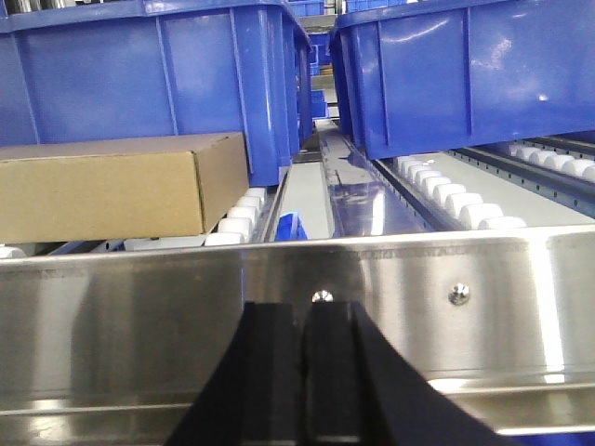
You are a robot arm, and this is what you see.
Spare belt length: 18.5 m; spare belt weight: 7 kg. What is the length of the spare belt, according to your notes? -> 18.5 m
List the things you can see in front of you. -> I can see a brown cardboard box, rows of white rollers, shiny metal rails, blue panels behind them and a dark shape at the bottom.
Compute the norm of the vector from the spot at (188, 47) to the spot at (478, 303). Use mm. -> 329 mm
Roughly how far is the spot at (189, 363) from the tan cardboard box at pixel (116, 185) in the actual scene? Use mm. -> 134 mm
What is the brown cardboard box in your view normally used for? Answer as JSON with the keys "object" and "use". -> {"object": "cardboard box", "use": "packing, storing or shipping items"}
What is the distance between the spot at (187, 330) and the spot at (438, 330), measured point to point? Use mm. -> 109 mm
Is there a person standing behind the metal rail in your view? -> No, there is no person in view.
